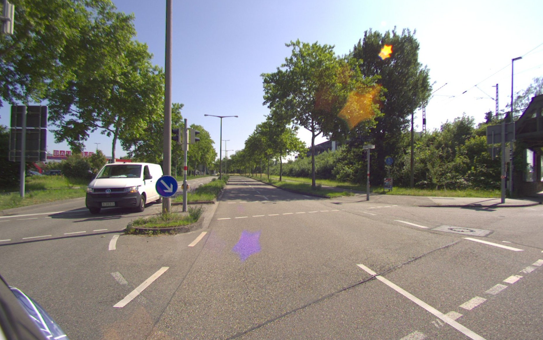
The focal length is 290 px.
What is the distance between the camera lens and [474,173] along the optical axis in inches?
978

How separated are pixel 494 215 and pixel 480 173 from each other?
14.8 m

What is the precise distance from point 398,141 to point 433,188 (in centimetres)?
1003

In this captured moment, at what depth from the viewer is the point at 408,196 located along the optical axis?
70.8 feet

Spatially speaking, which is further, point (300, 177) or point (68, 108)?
point (300, 177)

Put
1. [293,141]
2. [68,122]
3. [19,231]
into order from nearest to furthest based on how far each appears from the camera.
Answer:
[19,231] < [68,122] < [293,141]

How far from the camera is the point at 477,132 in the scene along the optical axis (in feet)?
96.4

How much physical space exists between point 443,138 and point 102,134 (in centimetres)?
3471

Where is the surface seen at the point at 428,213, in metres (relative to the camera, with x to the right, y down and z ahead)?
(6.89, 1.86, 12.91)

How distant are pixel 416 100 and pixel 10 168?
36.5 m

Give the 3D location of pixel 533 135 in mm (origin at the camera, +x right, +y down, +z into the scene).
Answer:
(23281, -2972, 26203)

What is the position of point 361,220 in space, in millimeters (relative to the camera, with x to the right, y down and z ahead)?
(3207, 1730, 10410)

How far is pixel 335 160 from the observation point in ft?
181

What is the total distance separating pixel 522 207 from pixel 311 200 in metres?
11.5

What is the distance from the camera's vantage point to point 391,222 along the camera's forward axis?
9.98m

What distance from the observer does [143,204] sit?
11264mm

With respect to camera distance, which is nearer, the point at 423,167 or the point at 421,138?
the point at 423,167

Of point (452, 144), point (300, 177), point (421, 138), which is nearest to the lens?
point (452, 144)

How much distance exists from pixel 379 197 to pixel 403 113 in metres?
12.7

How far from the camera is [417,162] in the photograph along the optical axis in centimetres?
3013

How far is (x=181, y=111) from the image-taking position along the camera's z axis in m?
42.7

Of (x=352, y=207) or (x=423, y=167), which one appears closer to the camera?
(x=352, y=207)

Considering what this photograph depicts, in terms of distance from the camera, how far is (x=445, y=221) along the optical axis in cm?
1035
